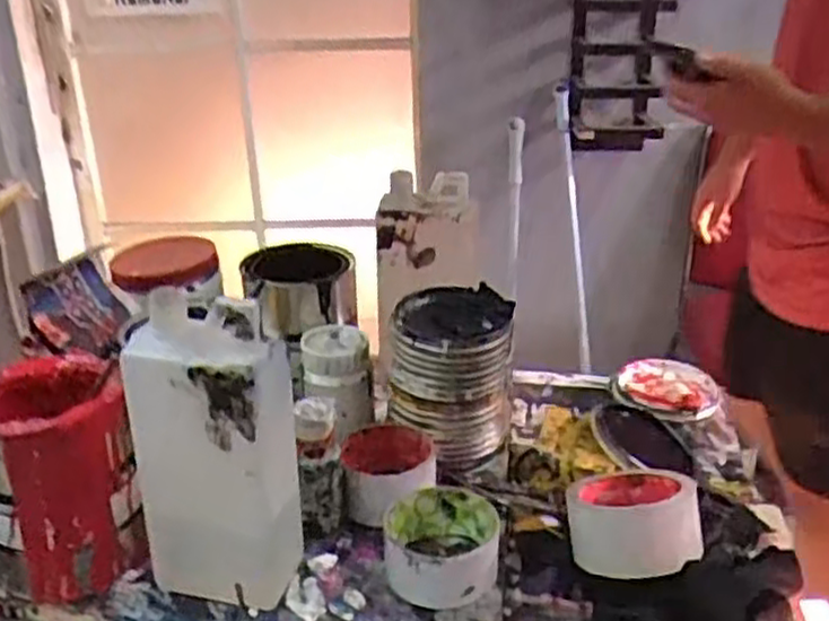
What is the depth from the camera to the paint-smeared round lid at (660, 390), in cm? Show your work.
Edges: (611, 377), (720, 404)
Physical span across the line of sight ≈ 11.5 cm
Apparent span = √((720 - 611)² + (404 - 377)²) = 112 px
Focal length ≈ 850 px
Depth = focal length · physical span / apparent span = 850 · 11.5 / 112 = 87.3 cm
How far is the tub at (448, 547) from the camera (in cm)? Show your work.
Edges: (441, 486), (441, 610)
Physical span across the line of sight ≈ 9.1 cm
Apparent span = 610 - 486 = 124 px
Depth = focal length · physical span / apparent span = 850 · 9.1 / 124 = 62.4 cm
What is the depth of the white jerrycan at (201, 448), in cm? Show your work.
Edges: (183, 289), (207, 598)
Physical span across the line of sight ≈ 21.0 cm
Apparent span = √((207 - 183)² + (598 - 289)²) = 310 px
Depth = focal length · physical span / apparent span = 850 · 21.0 / 310 = 57.6 cm
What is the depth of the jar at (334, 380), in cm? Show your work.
Edges: (331, 324), (341, 444)
Physical span across the line of sight ≈ 10.9 cm
Apparent span = √((341 - 331)² + (444 - 324)²) = 120 px
Depth = focal length · physical span / apparent span = 850 · 10.9 / 120 = 77.2 cm
